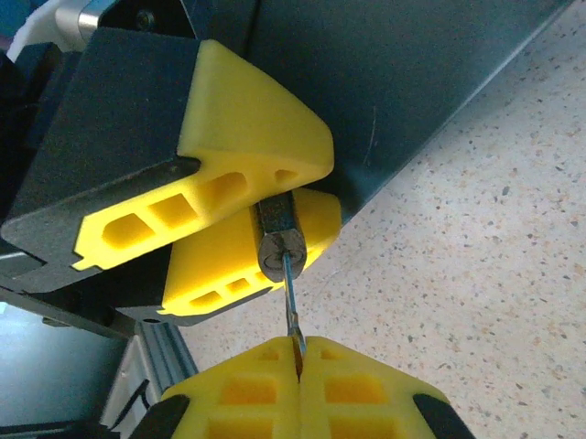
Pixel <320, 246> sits 11.3 cm from the camera.
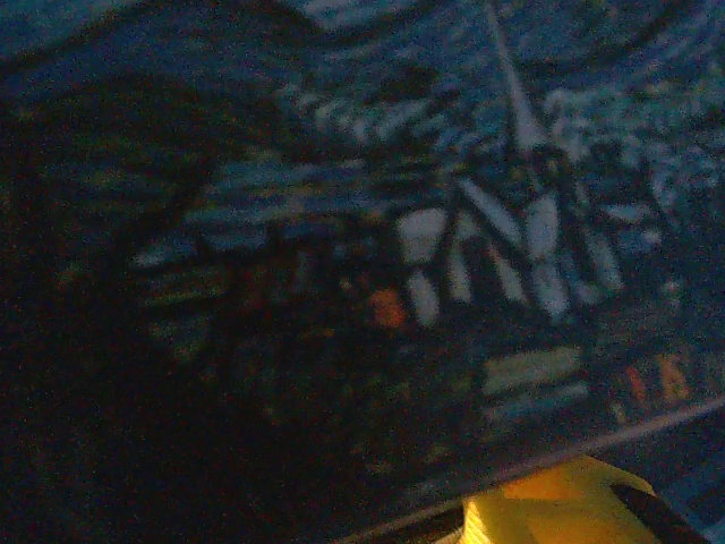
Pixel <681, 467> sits 61.1 cm from the camera.
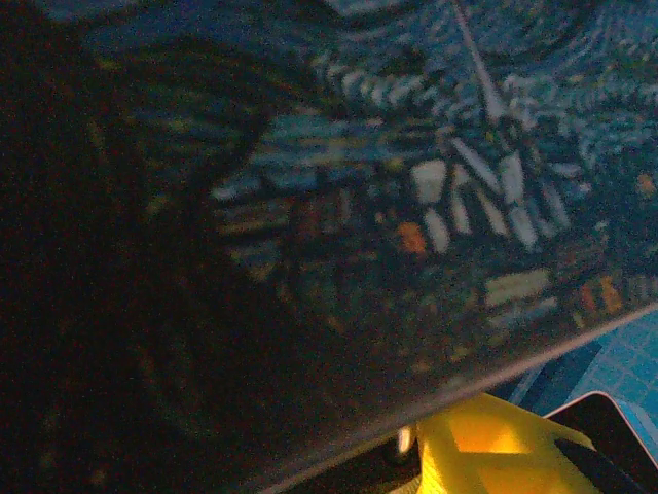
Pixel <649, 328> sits 63.4 cm from the camera.
